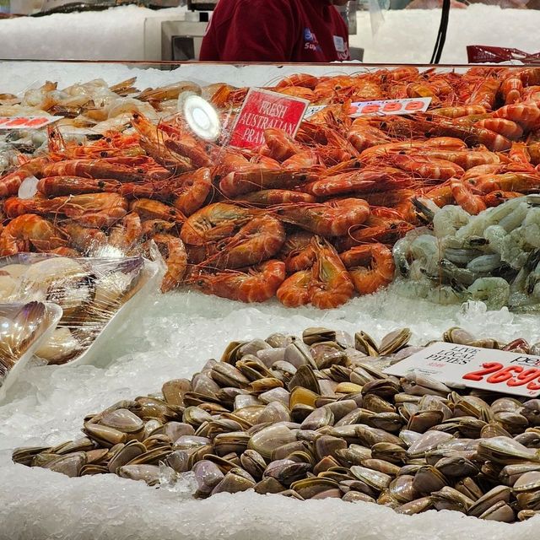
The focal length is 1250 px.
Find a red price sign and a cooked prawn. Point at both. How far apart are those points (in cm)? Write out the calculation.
Red price sign: at (266, 116), depth ~ 169.1 cm
Cooked prawn: at (243, 282), depth ~ 159.9 cm
Difference in the image plane ~ 22.4 cm
Depth difference = 169.1 - 159.9 = 9.2 cm
Total distance = sqrt(difference in the image plane**2 + depth difference**2) = sqrt(22.4**2 + 9.2**2) = 24.2 cm
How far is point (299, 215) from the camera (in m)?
1.607
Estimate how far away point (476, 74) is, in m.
1.680
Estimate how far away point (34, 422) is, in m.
1.328
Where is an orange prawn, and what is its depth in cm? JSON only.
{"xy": [359, 182], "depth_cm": 160.8}
